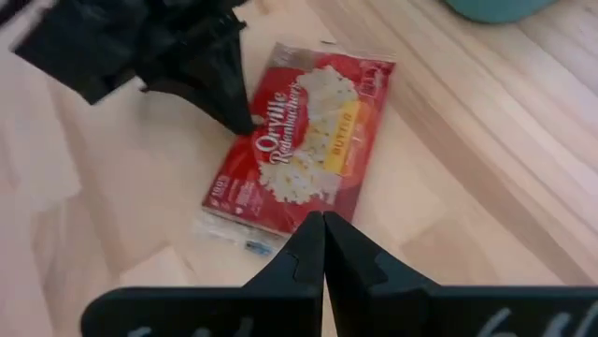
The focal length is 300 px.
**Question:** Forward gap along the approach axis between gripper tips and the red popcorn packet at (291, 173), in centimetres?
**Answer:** 11.9

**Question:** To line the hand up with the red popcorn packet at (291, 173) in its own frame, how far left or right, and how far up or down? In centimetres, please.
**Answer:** left: 1.4, down: 2.8

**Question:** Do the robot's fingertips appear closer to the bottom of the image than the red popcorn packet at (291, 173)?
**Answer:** yes

